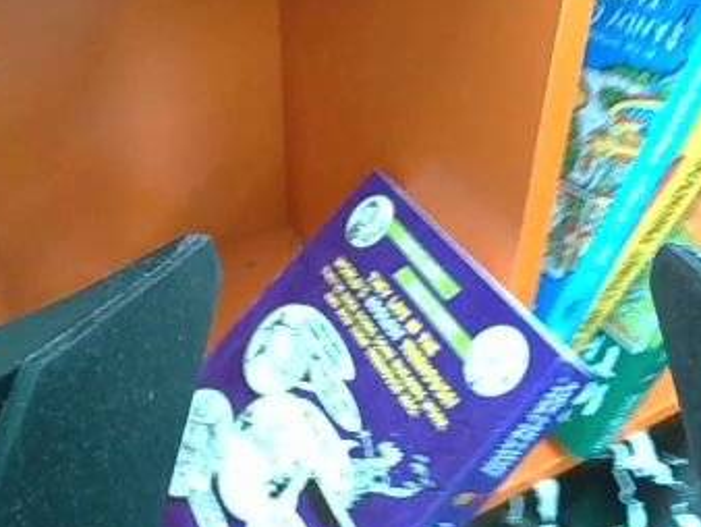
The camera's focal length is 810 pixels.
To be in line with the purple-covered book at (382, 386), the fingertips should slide 2 centimeters left.
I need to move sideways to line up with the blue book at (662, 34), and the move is 9 centimeters right.
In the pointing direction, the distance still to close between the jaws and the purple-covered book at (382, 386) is 4 centimeters.
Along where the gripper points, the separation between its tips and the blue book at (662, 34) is 18 centimeters.
